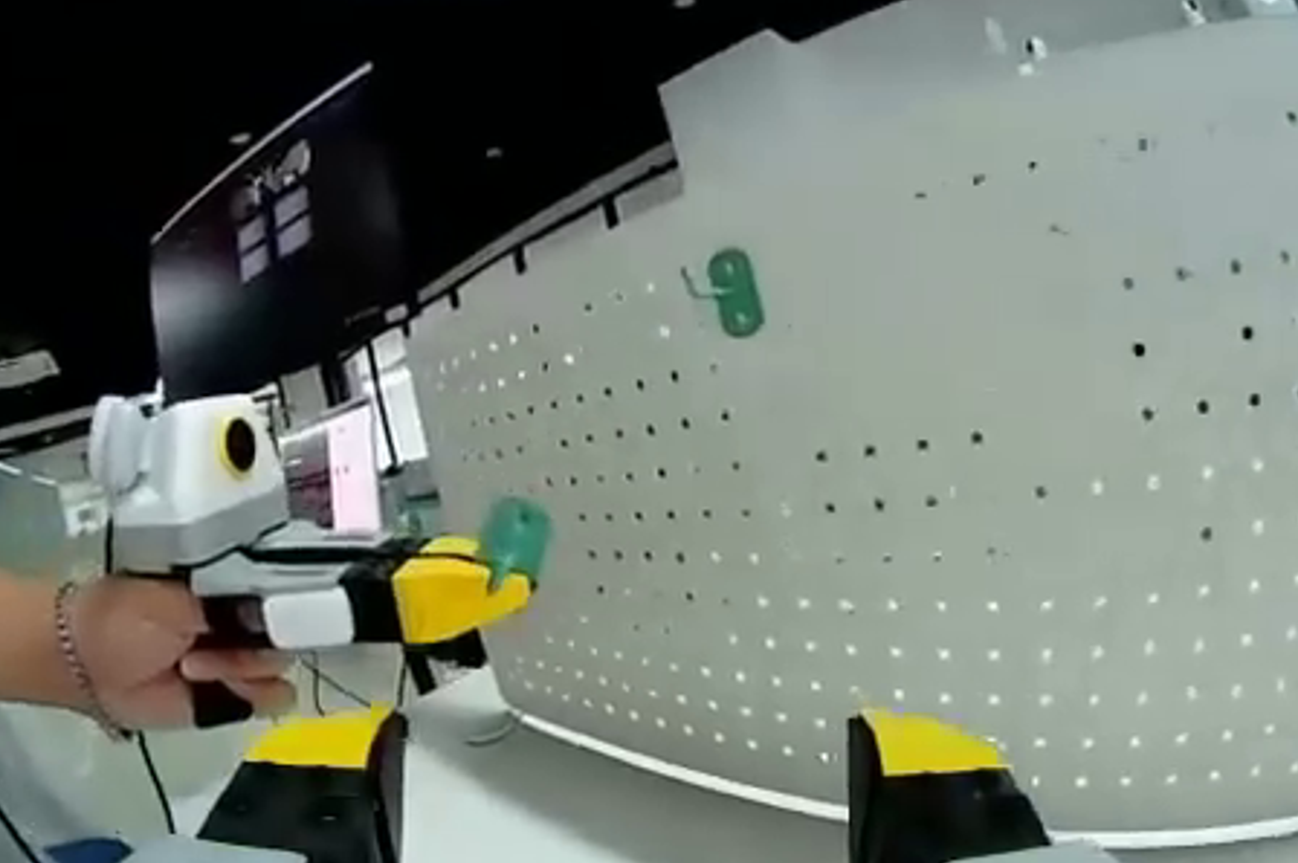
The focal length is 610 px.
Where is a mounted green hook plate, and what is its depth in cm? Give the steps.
Location: (731, 270)
Edges: (710, 258), (751, 335)
Span in the image = sqrt((751 - 710)**2 + (335 - 258)**2) = 87 px
Real span ~ 4.4 cm
Distance from the camera = focal length * real span / span in the image = 610 * 4.4 / 87 = 30.9 cm
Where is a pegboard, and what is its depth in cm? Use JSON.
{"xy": [1079, 461], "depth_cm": 19.6}
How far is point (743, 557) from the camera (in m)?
0.325
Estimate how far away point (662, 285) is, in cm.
32.5
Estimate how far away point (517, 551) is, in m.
0.216
